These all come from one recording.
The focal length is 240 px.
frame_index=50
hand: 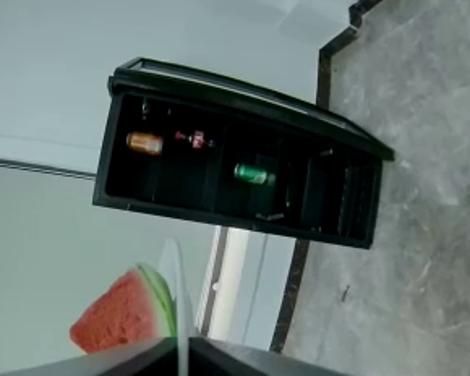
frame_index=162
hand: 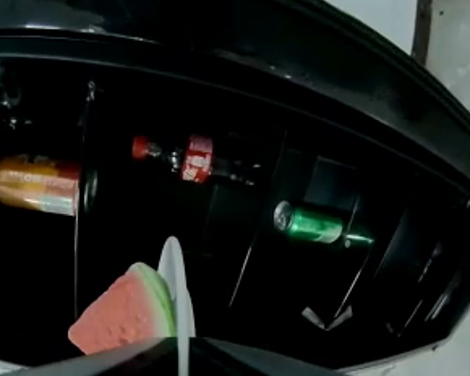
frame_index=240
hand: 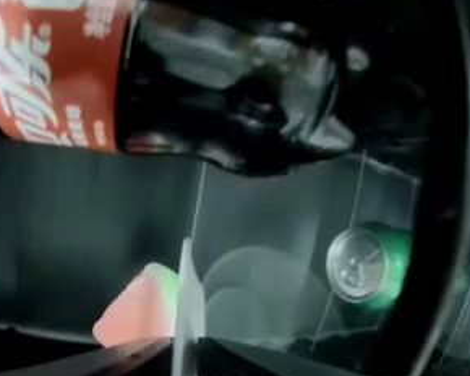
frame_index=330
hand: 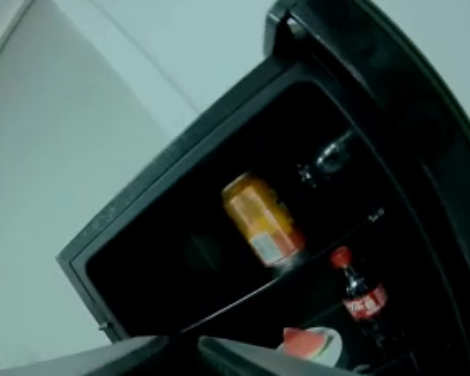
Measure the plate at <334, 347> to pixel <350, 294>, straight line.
11.5 cm
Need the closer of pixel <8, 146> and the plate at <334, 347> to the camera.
the plate at <334, 347>
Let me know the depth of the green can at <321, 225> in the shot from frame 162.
40.9 cm
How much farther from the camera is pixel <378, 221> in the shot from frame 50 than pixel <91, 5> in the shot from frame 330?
28.5 cm
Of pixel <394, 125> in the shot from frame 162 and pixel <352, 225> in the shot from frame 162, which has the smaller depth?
pixel <394, 125> in the shot from frame 162
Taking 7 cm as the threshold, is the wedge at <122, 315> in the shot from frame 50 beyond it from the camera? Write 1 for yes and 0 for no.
1
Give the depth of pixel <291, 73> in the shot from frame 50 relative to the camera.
126.9 cm
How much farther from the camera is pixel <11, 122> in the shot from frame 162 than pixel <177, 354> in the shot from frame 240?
7.5 cm
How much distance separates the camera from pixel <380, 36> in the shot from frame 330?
13.9 cm
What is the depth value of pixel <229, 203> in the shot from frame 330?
28.5 cm
